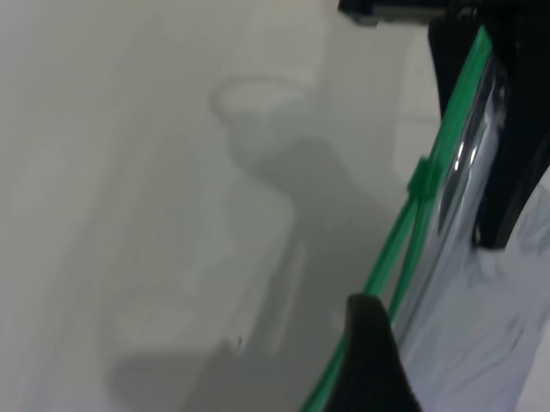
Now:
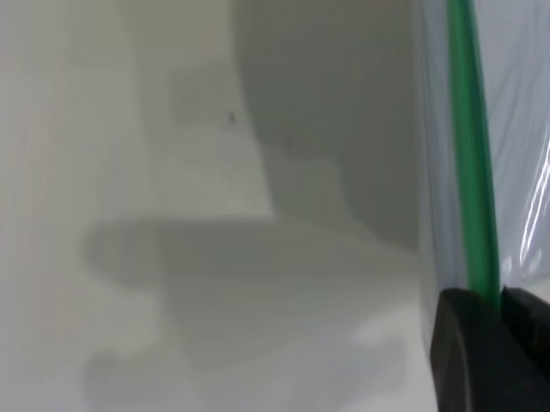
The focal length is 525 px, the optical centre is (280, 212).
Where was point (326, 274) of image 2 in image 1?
out of view
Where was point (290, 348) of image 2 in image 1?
out of view
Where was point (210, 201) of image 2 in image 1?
out of view
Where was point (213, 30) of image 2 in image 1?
[232, 279]
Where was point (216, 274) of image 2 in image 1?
out of view
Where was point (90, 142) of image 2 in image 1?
[124, 363]
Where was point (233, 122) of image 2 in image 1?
[239, 353]
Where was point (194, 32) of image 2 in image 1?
[218, 280]
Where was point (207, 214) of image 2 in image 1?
out of view
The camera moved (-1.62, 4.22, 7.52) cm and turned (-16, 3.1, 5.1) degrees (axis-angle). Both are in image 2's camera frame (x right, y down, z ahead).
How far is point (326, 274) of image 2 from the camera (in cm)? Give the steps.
In image 1: out of view, so can't triangulate
Depth by eye ≈ 27.2 cm
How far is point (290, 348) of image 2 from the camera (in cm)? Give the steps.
In image 1: out of view, so can't triangulate
Depth by eye ≈ 26.8 cm
